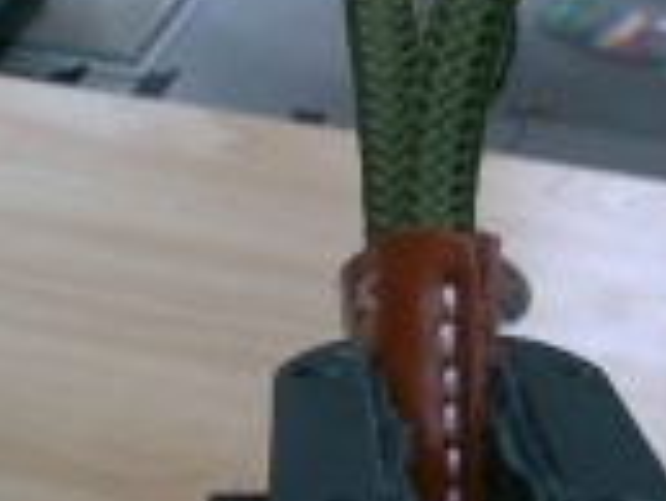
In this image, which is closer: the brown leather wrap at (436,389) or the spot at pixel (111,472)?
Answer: the brown leather wrap at (436,389)
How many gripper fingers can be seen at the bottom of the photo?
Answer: There are two gripper fingers.
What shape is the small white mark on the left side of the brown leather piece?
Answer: Like a letter K or an X
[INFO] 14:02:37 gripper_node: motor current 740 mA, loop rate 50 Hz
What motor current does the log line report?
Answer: The log line reports a motor current of 740 mA.
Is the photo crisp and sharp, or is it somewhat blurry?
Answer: The photo is somewhat blurry, with little fine detail.
